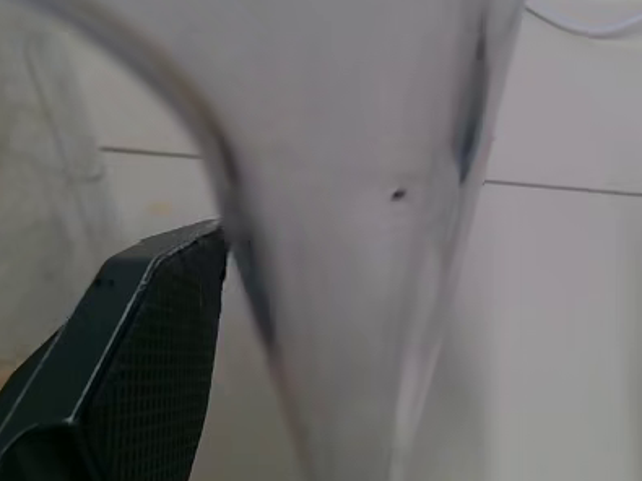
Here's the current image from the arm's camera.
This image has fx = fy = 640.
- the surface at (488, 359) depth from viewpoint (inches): 7.5
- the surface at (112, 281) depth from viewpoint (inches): 3.0
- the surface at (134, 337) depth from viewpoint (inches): 2.7
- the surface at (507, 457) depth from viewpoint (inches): 6.9
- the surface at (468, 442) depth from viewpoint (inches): 6.9
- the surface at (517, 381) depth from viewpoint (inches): 7.4
